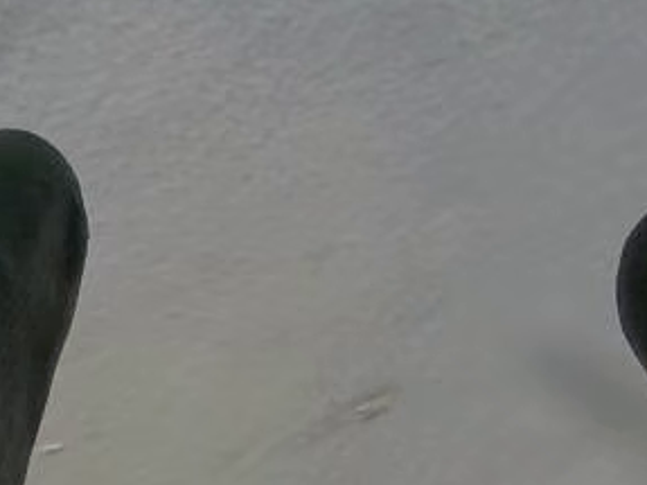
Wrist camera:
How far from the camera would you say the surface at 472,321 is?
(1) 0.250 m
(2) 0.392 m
(1) 0.250 m
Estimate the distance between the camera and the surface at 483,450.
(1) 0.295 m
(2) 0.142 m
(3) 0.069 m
(1) 0.295 m
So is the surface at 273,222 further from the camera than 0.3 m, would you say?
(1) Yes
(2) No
(2) No
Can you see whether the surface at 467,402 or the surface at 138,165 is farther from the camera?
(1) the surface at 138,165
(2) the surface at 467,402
(2) the surface at 467,402
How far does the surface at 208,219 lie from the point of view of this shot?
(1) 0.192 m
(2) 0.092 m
(1) 0.192 m
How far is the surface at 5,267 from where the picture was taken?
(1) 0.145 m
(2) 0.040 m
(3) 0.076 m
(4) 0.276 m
(3) 0.076 m
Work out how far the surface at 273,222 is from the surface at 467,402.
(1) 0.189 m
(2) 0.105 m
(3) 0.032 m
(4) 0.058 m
(2) 0.105 m
